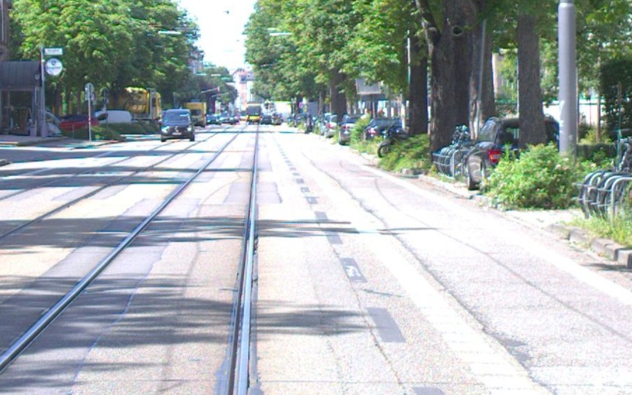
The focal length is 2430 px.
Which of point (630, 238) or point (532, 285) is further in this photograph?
point (630, 238)

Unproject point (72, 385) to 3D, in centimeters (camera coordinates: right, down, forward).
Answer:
(-139, 106, 1387)

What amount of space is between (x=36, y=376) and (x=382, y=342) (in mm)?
3159

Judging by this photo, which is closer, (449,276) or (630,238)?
(449,276)

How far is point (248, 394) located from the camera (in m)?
13.7

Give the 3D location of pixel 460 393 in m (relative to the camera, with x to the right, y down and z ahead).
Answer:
(0.81, 1.09, 13.66)

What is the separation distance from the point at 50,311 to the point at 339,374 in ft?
16.9

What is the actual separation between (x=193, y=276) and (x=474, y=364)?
25.8ft

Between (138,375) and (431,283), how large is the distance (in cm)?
849

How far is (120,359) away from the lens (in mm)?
15330

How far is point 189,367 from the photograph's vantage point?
1482 centimetres

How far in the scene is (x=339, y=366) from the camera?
1500 cm

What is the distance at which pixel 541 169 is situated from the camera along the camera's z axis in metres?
38.6

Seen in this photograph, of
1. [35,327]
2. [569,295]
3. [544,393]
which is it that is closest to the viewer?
[544,393]

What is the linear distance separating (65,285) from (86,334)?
4.74 m

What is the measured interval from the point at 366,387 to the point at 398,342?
9.51ft

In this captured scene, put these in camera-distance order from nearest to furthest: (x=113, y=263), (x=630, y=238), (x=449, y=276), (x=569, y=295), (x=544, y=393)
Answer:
(x=544, y=393) → (x=569, y=295) → (x=449, y=276) → (x=113, y=263) → (x=630, y=238)

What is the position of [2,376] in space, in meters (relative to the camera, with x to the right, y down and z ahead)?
(-1.84, 1.05, 14.30)

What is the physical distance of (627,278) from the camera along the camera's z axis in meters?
24.0

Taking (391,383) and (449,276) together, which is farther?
(449,276)

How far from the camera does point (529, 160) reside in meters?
39.6

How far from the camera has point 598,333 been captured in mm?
17535

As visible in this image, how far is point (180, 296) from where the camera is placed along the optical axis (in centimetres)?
2034
